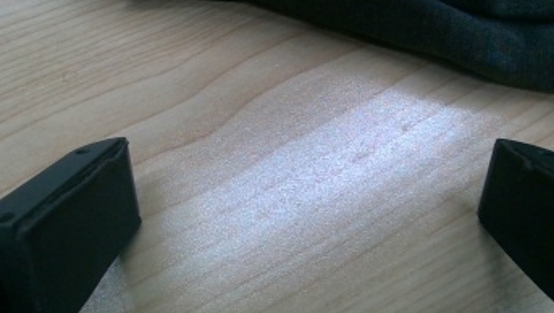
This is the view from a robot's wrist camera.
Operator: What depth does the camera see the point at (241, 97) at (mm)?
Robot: 113 millimeters
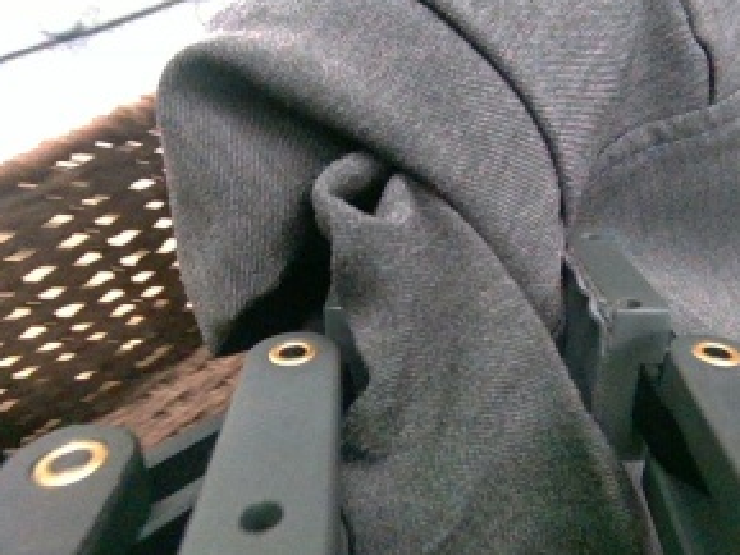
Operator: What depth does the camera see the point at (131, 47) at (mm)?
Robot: 1352 millimeters
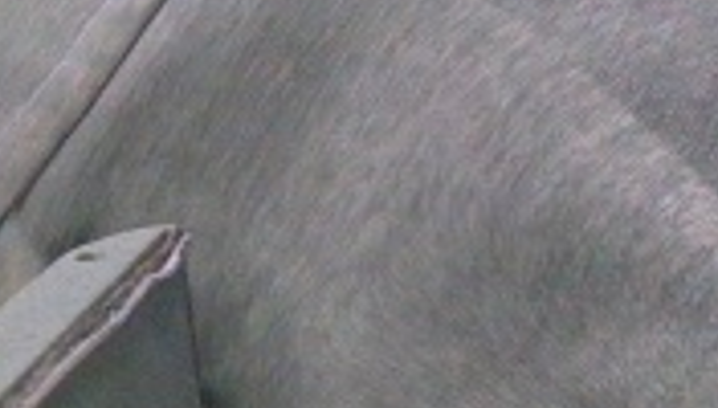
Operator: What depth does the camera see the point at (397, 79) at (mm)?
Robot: 142 millimeters
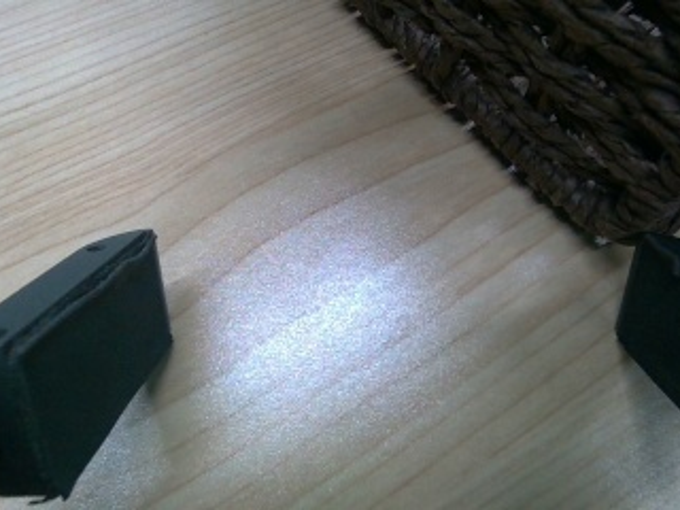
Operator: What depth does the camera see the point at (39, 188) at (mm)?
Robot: 113 millimeters
